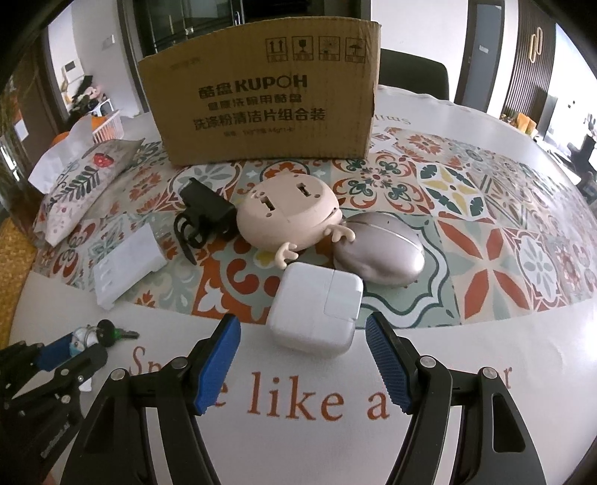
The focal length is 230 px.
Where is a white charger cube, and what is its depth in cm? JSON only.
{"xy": [313, 312], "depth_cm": 10.9}
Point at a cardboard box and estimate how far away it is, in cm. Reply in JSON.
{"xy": [278, 88], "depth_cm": 16.1}
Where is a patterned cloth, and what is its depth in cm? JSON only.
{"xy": [475, 236], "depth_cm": 16.5}
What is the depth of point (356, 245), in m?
0.13
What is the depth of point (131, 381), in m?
0.06
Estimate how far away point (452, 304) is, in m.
0.13
